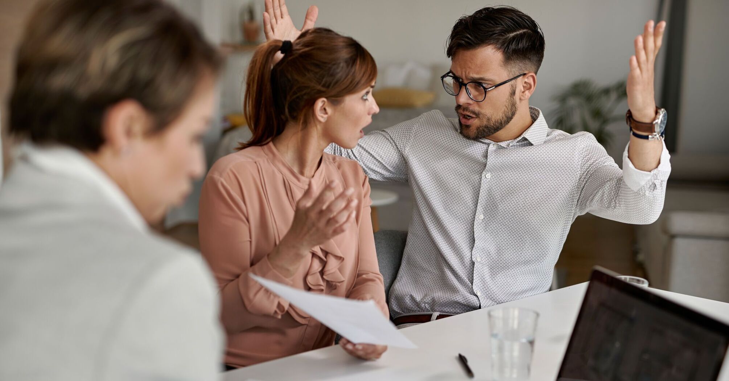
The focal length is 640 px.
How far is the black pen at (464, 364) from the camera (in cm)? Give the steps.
Edge pixels: (459, 353), (471, 378)
Real size across the view: about 4.4 cm
Size in pixels = sqrt((471 - 459)^2 + (378 - 353)^2) = 28 px
Depth = focal length * real size / size in pixels = 640 * 4.4 / 28 = 100.6 cm
